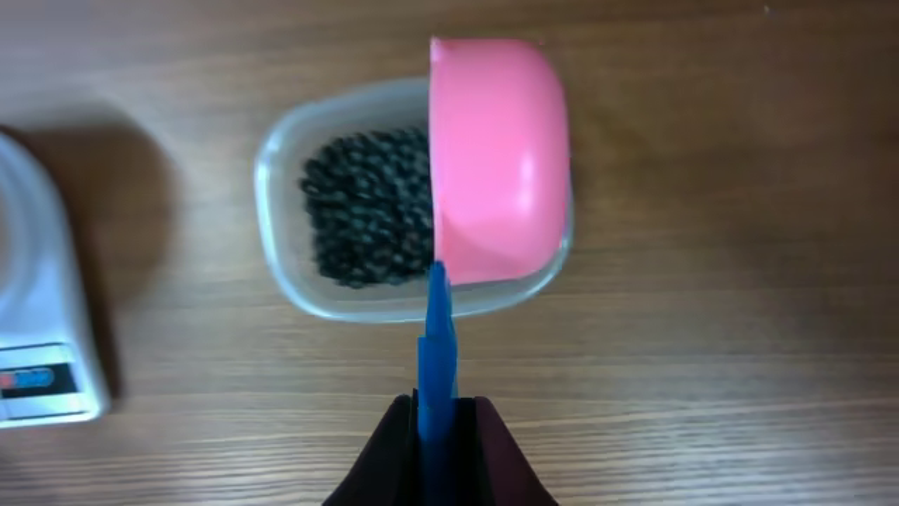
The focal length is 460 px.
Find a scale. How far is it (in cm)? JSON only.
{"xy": [54, 392], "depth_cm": 32.1}
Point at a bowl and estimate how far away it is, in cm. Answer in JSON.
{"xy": [385, 106], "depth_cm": 23.5}
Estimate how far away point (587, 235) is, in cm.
30.1
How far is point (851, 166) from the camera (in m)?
0.285
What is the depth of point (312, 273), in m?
0.257
